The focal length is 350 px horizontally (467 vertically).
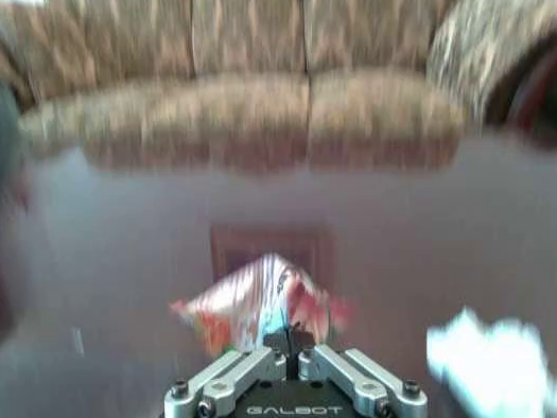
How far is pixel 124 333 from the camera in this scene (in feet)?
1.070

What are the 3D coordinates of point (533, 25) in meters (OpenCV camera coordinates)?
(0.693, -0.373, 0.981)

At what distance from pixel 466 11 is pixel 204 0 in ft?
3.595

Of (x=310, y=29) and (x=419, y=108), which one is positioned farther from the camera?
(x=310, y=29)

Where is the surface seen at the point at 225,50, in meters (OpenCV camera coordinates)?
(-0.249, -0.553, 1.624)

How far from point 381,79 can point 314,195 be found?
100.0 centimetres

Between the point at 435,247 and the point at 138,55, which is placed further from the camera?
the point at 138,55

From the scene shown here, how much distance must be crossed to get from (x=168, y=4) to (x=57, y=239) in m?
1.383

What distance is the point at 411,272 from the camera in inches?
15.24

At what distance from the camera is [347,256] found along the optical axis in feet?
1.348

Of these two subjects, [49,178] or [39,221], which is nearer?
[39,221]

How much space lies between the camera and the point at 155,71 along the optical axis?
1.663 metres

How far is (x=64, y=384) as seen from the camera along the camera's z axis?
11.08 inches

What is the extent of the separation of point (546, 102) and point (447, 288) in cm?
95.6

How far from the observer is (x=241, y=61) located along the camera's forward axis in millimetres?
1620

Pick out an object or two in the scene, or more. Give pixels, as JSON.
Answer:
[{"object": "wrapper", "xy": [245, 302]}, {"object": "tissue", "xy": [500, 377]}]

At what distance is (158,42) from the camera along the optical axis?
164.4 cm

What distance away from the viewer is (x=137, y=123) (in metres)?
1.193
